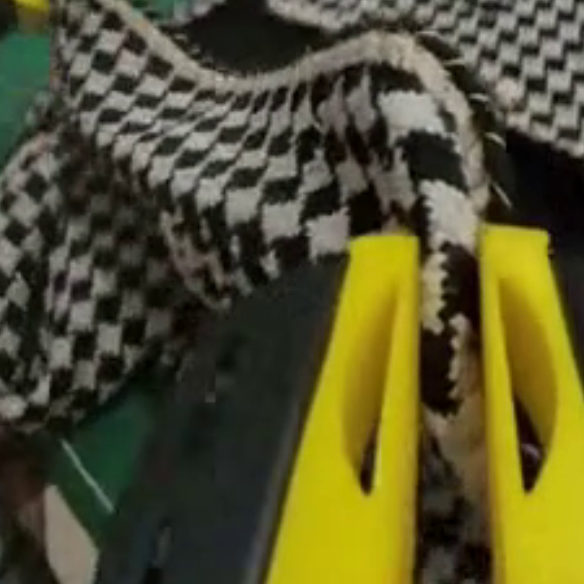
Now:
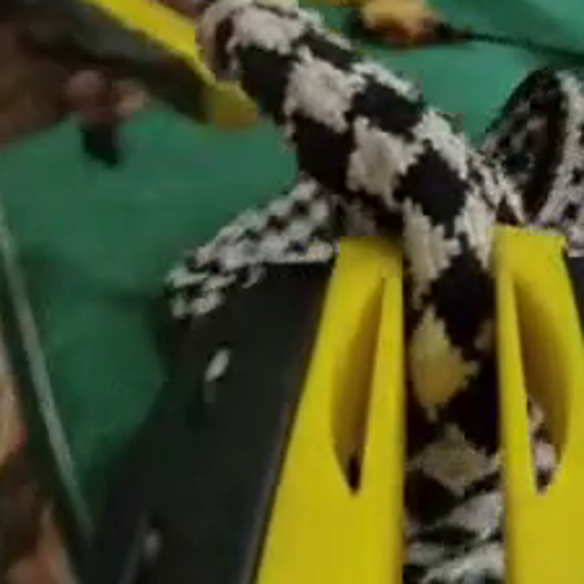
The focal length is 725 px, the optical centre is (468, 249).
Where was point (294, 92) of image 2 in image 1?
moved
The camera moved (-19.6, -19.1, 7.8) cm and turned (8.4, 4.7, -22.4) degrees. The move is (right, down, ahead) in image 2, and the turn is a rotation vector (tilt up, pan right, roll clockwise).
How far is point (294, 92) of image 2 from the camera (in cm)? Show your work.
Same point in image 1: it moved, so can't triangulate
Depth by eye ≈ 11.7 cm
